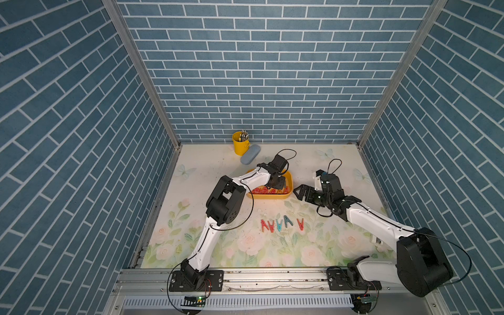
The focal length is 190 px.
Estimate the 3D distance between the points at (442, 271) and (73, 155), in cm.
100.4
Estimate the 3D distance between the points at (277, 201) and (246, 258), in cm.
29.8
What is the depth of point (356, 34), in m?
0.796
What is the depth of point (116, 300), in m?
0.714
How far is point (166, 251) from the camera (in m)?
0.826
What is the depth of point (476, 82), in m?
0.601
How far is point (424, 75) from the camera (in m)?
0.795
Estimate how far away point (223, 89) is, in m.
0.985
